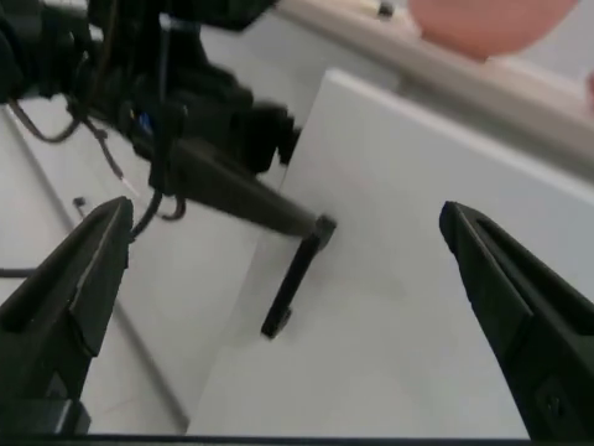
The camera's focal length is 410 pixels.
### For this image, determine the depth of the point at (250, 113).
About 25 cm from the camera.

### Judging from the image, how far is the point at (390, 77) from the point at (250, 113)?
Around 13 cm.

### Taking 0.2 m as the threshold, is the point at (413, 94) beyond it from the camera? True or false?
true

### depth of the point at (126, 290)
Estimated at 81 cm.

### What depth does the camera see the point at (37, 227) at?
Depth: 106 cm.

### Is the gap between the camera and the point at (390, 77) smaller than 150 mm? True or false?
false

